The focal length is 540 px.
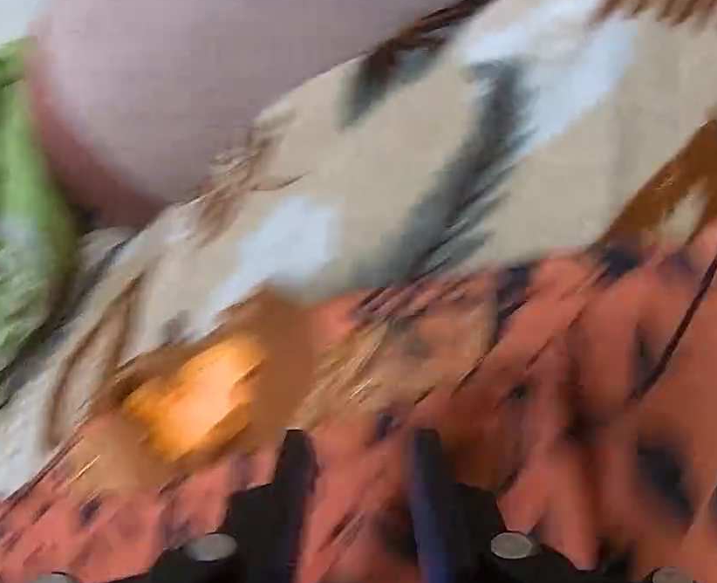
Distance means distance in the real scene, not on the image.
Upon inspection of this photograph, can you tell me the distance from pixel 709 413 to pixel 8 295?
459 mm

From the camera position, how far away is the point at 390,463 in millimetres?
168

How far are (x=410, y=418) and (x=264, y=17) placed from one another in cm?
27.8

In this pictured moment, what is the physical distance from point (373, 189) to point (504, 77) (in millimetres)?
80

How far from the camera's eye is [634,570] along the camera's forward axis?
107 mm

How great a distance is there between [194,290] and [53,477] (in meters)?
0.169

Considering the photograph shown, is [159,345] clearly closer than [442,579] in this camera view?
No

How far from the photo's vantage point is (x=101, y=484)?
0.880 ft

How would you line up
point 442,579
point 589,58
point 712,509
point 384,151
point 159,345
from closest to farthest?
point 442,579 < point 712,509 < point 589,58 < point 384,151 < point 159,345

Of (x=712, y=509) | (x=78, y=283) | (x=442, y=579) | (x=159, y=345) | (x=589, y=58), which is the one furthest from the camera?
(x=78, y=283)

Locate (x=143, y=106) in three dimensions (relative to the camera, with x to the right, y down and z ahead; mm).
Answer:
(-164, -142, 371)

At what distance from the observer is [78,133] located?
394mm

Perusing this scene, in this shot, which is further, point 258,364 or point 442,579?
point 258,364

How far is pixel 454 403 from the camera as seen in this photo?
163 mm

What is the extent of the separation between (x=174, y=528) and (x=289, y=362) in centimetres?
9.4

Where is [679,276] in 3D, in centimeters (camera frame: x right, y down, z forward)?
(9.3, -0.5, 13.6)

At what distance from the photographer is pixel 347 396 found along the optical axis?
7.41 inches

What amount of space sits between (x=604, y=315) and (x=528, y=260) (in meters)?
0.037

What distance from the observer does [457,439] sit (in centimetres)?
15.7

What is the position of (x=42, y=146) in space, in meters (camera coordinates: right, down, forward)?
(-0.295, -0.137, 0.427)

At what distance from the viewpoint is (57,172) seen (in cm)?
43.6

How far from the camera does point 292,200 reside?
28.3cm

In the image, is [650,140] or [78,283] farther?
[78,283]
